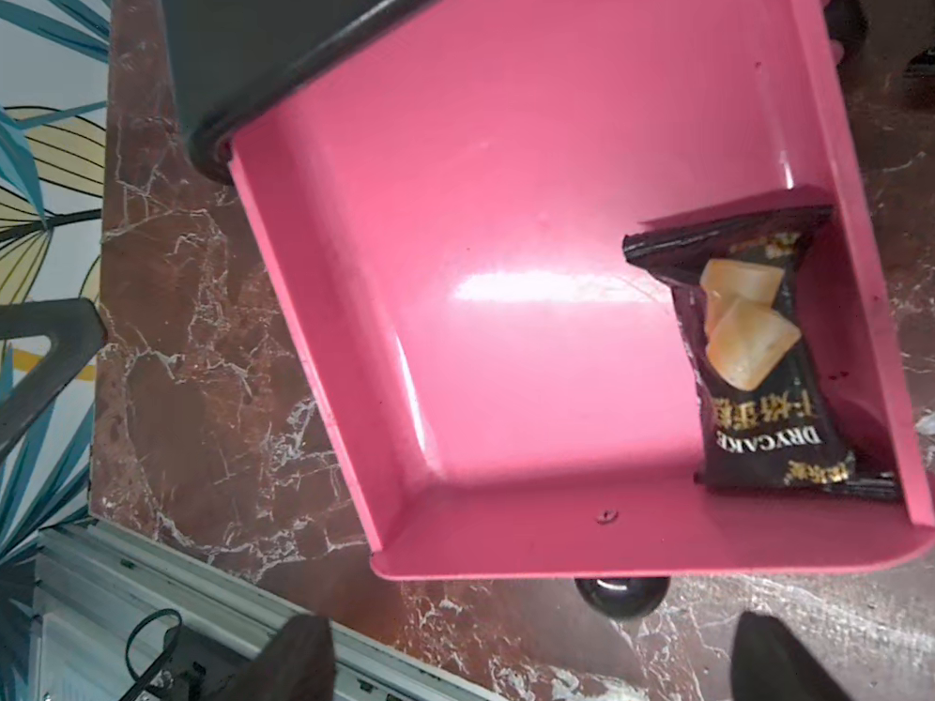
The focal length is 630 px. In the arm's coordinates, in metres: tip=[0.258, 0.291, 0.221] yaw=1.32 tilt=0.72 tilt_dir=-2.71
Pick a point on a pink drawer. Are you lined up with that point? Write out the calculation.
Pink drawer: pixel (519, 220)
Spot straight below the gripper: (702, 498)
Offset right in the image ≈ -0.053 m
Offset up in the image ≈ 0.078 m
Image right, in the arm's axes = (cos(yaw), sin(yaw)) = (cos(1.32), sin(1.32)) = (0.248, 0.969)
Image up, in the arm's axes = (-sin(yaw), cos(yaw)) = (-0.969, 0.248)
Move = offset right × image right + offset up × image up = -0.053 × (0.248, 0.969) + 0.078 × (-0.969, 0.248) = (-0.089, -0.032) m
Goal = tip + move = (0.258, 0.291) + (-0.089, -0.032) = (0.169, 0.259) m
Length of the move = √((-0.089)² + (-0.032)²) = 0.095 m
Lined up (within 0.02 m)? 0.095 ≥ 0.02, so no
